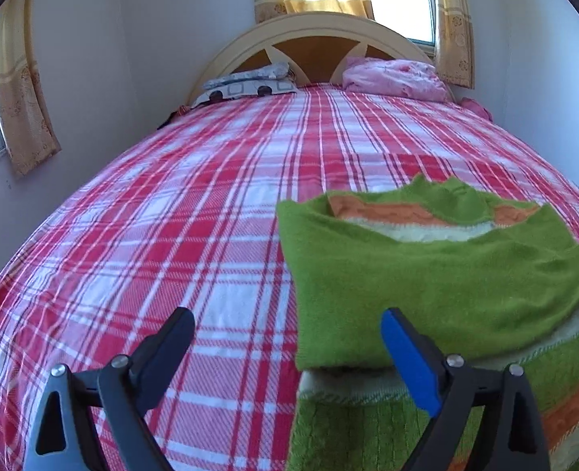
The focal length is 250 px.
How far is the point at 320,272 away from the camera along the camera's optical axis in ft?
0.557

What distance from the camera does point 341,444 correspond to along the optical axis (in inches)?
3.60

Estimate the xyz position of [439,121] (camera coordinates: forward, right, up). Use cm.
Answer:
(59.9, 46.4, 35.4)

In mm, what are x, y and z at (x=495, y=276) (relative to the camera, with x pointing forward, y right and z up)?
(151, 172, -33)

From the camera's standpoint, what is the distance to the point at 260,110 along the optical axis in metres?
0.798

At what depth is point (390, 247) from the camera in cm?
19.3

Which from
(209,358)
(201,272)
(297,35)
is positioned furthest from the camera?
(297,35)

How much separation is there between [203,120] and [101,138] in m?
0.955

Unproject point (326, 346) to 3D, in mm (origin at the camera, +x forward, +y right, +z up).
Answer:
(131, 22, -64)

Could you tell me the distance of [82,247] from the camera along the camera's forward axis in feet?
0.872

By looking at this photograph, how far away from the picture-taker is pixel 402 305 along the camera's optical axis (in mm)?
145

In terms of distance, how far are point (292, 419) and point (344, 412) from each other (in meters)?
0.030

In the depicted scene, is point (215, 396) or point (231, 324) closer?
point (215, 396)

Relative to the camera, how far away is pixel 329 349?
13.0cm

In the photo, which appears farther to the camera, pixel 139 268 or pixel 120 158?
pixel 120 158

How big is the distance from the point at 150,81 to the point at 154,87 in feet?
0.217

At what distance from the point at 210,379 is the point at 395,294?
0.444ft

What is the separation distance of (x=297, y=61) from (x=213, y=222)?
1498 mm

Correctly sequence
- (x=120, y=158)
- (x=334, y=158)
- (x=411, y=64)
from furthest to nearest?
1. (x=411, y=64)
2. (x=120, y=158)
3. (x=334, y=158)

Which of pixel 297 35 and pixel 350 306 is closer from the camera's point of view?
pixel 350 306

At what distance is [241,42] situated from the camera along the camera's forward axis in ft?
4.002

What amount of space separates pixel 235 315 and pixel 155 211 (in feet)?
0.729

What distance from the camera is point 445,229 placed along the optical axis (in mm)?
209
